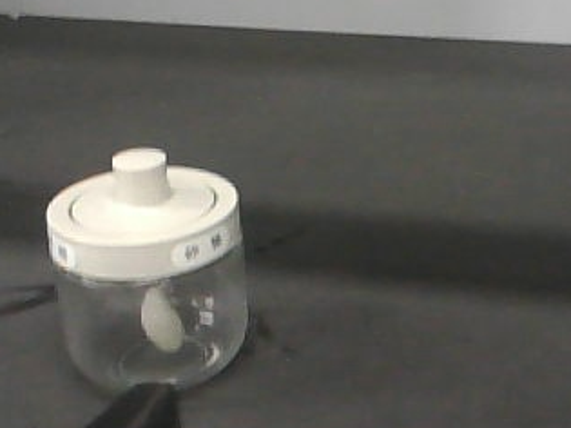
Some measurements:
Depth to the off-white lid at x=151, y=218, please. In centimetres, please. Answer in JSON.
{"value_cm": 38.0}
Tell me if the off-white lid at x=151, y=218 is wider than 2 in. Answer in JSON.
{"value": true}
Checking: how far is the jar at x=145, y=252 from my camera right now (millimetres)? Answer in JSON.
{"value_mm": 366}
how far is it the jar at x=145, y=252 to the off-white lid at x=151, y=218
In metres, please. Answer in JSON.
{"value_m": 0.020}
